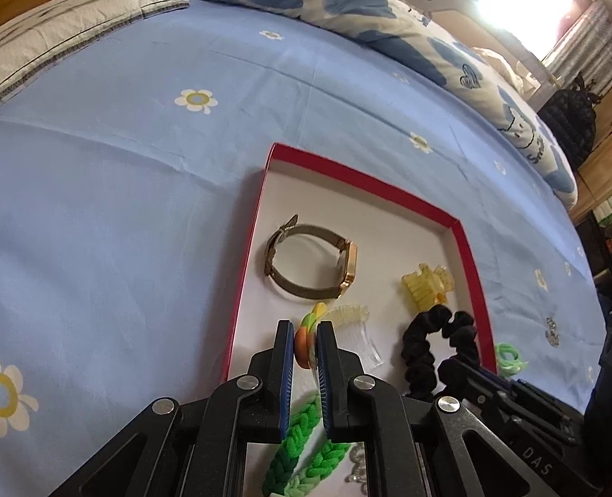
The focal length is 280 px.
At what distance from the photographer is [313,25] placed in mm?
558

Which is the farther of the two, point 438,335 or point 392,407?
point 438,335

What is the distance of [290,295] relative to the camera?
6.88 inches

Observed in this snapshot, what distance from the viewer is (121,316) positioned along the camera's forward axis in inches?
4.92

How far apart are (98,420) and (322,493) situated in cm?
12.7

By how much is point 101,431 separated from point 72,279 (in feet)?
0.292

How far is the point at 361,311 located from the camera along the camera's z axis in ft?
0.600

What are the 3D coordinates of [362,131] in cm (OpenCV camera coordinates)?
(7.1, -14.8, 32.4)

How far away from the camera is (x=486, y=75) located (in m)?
0.651

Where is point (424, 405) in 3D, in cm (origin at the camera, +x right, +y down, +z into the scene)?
(3.6, 4.7, 6.8)

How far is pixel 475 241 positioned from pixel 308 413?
0.974ft

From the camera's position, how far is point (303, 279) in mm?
185

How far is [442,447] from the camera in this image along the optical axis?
0.159ft

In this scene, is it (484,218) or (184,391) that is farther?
(484,218)

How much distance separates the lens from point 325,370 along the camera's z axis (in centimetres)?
8.5

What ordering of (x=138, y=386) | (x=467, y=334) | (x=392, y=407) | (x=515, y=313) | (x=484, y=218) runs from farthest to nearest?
(x=484, y=218)
(x=515, y=313)
(x=467, y=334)
(x=138, y=386)
(x=392, y=407)

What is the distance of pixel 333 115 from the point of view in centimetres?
31.9

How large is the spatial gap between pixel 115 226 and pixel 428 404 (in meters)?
0.191

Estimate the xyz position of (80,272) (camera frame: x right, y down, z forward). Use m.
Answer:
(-0.135, 0.013, 0.125)

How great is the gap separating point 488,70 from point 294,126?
37.77 inches

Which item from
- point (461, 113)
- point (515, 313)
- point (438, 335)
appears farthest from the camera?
point (461, 113)

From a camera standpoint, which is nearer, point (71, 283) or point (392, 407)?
point (392, 407)

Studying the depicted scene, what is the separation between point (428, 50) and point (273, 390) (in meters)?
0.849
